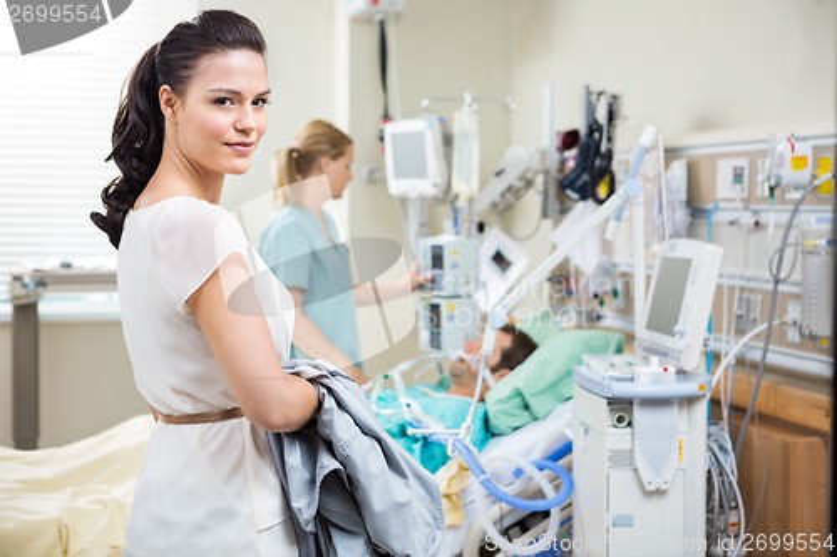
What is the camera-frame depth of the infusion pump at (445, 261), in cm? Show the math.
Edges: (448, 234), (448, 296)
Real size across the view ≈ 18.6 cm
Size in the image = 296 - 234 = 62 px
Focal length ≈ 980 px
Depth = focal length × real size / size in the image = 980 × 18.6 / 62 = 294.0 cm
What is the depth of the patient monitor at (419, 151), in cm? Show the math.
Edges: (423, 115), (423, 198)
Real size across the view ≈ 32.8 cm
Size in the image = 198 - 115 = 83 px
Depth = focal length × real size / size in the image = 980 × 32.8 / 83 = 387.3 cm
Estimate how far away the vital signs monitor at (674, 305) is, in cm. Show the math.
Edges: (695, 239), (666, 362)
Real size across the view ≈ 30.8 cm
Size in the image = √((695 - 666)² + (362 - 239)²) = 126 px
Depth = focal length × real size / size in the image = 980 × 30.8 / 126 = 239.6 cm
